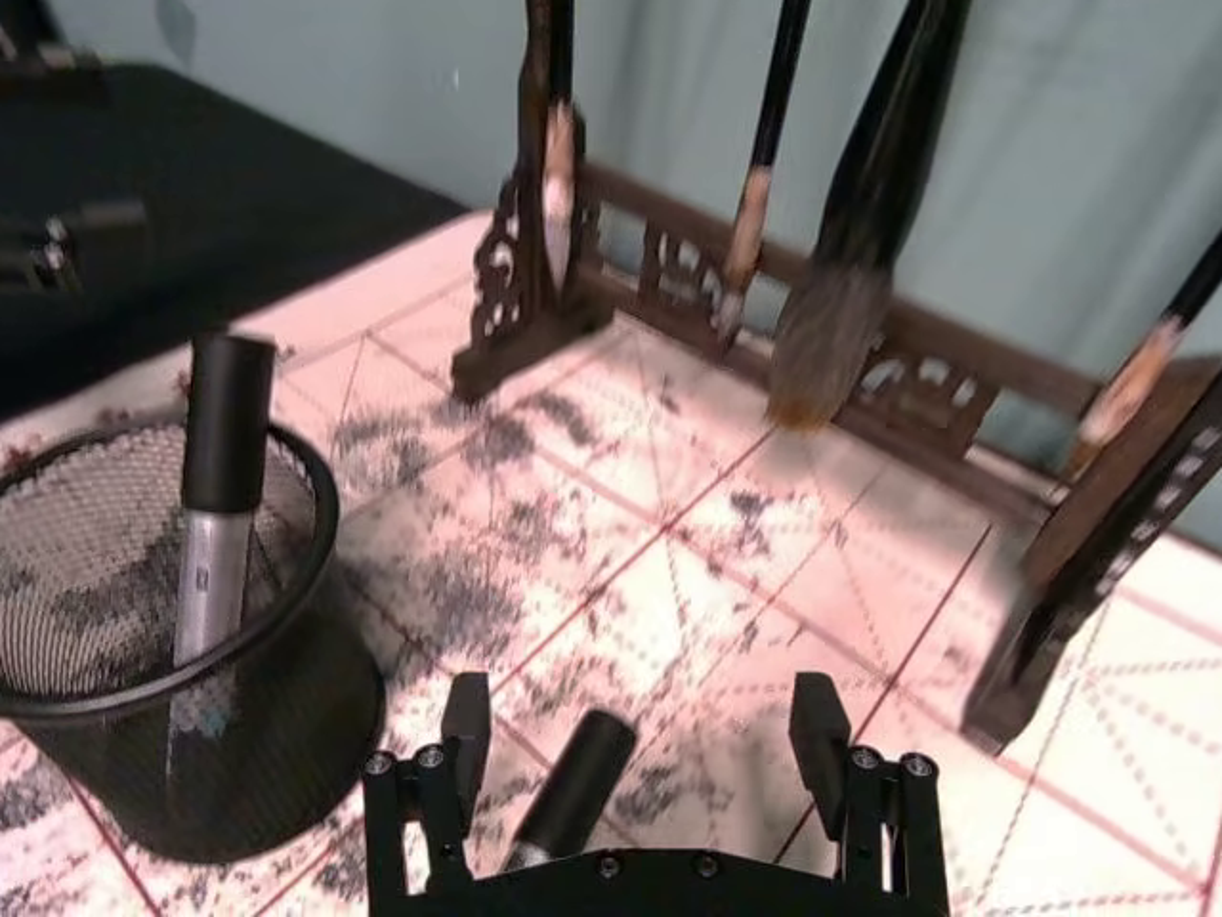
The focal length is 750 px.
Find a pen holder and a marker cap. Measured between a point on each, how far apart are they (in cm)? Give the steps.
Pen holder: at (96, 574), depth: about 25.2 cm
Marker cap: at (569, 786), depth: about 21.5 cm
Offset across the image: about 17.1 cm
Depth offset = 25.2 - 21.5 = 3.7 cm
Distance = sqrt(offset across the image^2 + depth offset^2) = sqrt(17.1^2 + 3.7^2) = 17.5 cm
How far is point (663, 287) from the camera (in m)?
0.305
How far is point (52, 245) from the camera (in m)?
0.236
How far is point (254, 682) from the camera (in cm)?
17.2
